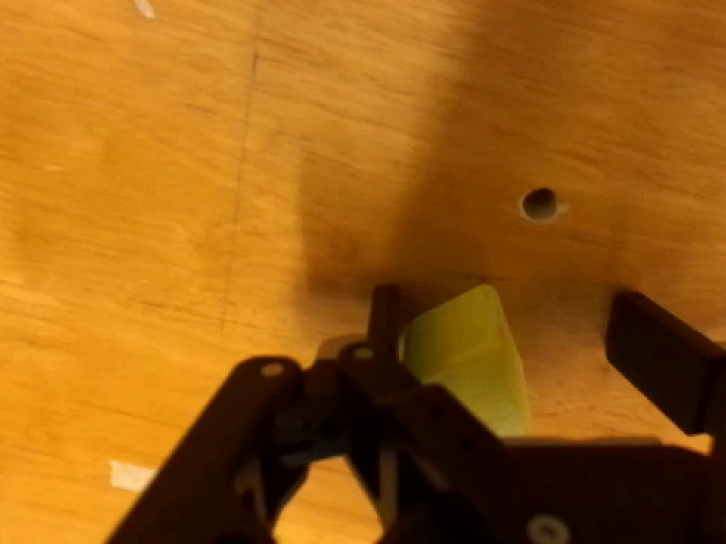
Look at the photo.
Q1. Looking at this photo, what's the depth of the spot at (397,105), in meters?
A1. about 0.137 m

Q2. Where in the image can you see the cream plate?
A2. not in this picture

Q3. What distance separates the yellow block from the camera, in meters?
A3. about 0.137 m

